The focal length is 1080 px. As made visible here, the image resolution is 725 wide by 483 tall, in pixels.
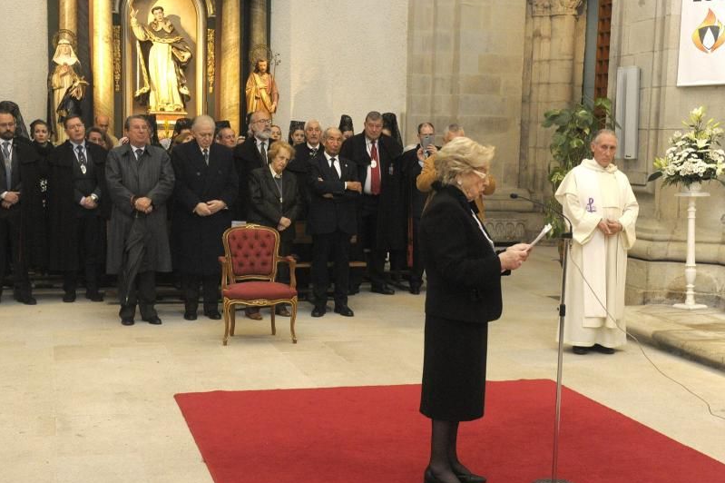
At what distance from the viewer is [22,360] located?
7.51 meters

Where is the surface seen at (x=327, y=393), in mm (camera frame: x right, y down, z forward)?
(-222, 953, 6757)

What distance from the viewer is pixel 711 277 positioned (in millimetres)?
9882

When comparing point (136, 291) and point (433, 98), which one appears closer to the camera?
point (136, 291)

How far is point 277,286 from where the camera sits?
840cm

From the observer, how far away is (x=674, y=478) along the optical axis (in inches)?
205

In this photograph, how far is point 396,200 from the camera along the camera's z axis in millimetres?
11153

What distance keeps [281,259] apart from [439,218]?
4.84 metres

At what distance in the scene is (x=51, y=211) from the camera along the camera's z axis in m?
10.2

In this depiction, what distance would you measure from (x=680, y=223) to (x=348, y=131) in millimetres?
4641

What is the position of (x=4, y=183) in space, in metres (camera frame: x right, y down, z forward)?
(-3.27, -0.53, 9.86)

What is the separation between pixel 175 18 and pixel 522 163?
5520mm

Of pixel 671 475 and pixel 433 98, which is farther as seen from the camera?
pixel 433 98

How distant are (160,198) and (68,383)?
2.56 metres

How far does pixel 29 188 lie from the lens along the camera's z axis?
32.5ft

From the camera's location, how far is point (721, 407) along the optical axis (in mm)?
6727

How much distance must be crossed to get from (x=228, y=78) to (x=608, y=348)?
8.73m

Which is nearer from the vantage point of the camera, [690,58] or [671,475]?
[671,475]

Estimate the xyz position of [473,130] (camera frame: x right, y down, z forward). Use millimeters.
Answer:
(1628, -1635, 15945)

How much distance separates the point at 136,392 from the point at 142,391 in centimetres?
5

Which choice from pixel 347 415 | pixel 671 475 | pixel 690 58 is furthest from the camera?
pixel 690 58

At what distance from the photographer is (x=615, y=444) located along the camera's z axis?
577cm

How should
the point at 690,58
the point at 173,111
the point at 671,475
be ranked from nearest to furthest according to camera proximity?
the point at 671,475 → the point at 690,58 → the point at 173,111
